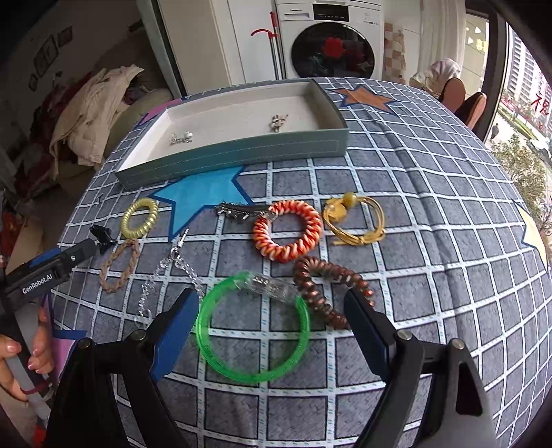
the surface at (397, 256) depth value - 144 millimetres
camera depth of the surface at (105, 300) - 157 millimetres
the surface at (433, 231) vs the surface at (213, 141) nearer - the surface at (433, 231)
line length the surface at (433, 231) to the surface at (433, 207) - 29 millimetres
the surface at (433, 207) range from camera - 163 millimetres
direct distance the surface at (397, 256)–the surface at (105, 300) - 268 millimetres
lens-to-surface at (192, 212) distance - 200 millimetres
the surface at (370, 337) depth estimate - 75 millimetres
